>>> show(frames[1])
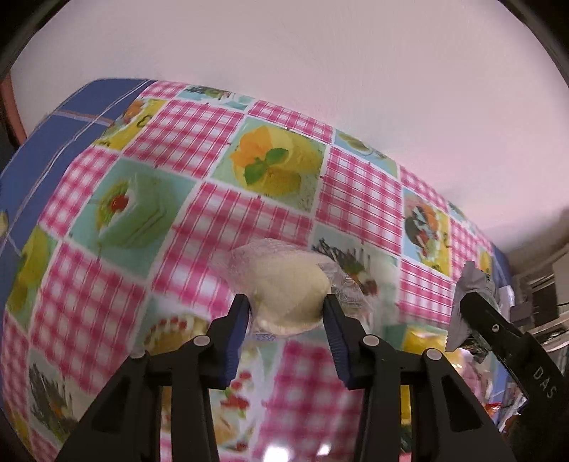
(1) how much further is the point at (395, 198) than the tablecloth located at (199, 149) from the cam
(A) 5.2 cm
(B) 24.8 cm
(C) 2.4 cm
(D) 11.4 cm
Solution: (A) 5.2 cm
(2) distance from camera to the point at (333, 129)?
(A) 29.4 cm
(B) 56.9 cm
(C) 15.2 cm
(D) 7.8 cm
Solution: (A) 29.4 cm
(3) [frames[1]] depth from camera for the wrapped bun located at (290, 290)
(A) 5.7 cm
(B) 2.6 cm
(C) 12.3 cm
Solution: (C) 12.3 cm
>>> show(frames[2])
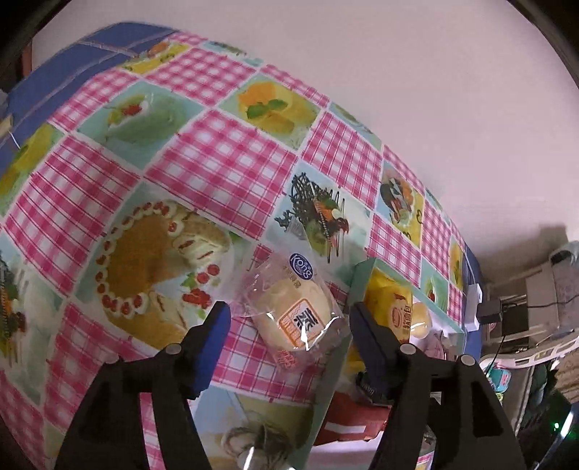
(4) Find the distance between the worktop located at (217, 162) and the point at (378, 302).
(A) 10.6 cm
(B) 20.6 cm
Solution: (B) 20.6 cm
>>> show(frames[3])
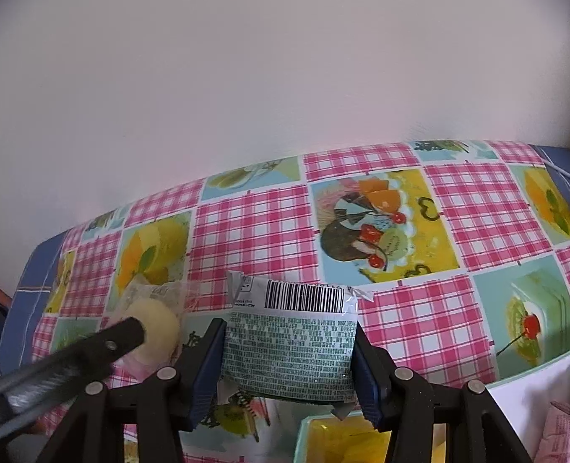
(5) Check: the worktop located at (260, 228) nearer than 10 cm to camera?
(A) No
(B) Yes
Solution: (A) No
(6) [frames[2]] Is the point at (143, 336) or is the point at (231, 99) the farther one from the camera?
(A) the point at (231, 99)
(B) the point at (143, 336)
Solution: (A) the point at (231, 99)
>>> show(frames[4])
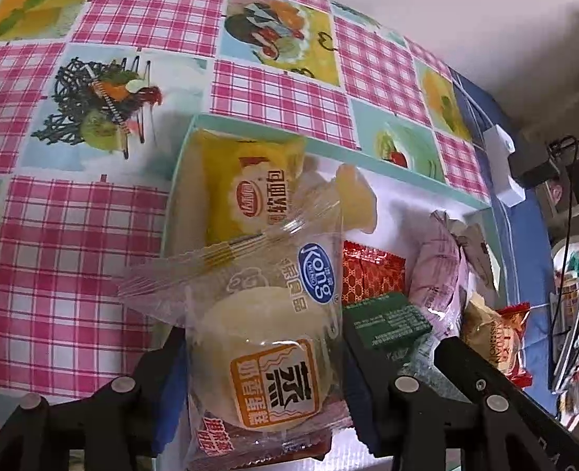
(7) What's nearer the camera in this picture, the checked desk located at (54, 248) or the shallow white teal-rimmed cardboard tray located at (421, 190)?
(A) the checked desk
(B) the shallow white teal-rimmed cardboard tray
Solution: (A) the checked desk
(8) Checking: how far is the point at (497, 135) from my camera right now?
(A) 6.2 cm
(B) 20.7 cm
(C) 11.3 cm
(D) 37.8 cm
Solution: (D) 37.8 cm
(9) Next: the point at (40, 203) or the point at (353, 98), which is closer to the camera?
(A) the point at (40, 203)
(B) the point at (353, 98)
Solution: (A) the point at (40, 203)
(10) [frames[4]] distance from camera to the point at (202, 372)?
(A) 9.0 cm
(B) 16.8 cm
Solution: (A) 9.0 cm
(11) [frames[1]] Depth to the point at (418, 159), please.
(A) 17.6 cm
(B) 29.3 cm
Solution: (B) 29.3 cm
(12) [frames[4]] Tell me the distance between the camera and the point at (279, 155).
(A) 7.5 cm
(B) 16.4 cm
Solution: (B) 16.4 cm
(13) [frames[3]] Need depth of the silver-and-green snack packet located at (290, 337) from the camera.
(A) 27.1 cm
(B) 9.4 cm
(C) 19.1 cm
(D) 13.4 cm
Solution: (B) 9.4 cm
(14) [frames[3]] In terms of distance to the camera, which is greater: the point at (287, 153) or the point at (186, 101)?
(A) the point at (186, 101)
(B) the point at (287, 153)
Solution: (B) the point at (287, 153)
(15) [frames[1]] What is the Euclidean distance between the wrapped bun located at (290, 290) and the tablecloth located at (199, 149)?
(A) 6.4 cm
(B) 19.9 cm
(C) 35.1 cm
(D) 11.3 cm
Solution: (B) 19.9 cm
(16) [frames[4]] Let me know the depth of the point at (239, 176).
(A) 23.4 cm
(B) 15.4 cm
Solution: (B) 15.4 cm
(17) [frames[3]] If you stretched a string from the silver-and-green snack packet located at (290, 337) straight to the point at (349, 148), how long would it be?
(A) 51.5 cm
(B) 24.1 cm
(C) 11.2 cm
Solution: (B) 24.1 cm
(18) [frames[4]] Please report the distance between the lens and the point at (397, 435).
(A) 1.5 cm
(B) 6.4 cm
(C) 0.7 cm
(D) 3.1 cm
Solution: (B) 6.4 cm
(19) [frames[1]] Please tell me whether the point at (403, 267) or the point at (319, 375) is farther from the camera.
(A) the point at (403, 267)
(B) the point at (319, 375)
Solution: (A) the point at (403, 267)
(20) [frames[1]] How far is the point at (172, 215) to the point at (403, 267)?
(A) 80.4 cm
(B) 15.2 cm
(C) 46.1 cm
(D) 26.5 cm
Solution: (D) 26.5 cm
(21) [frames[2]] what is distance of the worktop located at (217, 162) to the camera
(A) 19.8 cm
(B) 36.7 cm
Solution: (A) 19.8 cm
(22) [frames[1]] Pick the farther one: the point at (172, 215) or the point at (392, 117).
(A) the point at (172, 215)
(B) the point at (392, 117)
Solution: (B) the point at (392, 117)
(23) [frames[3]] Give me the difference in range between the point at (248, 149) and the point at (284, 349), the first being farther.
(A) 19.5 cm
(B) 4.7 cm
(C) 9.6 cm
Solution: (A) 19.5 cm
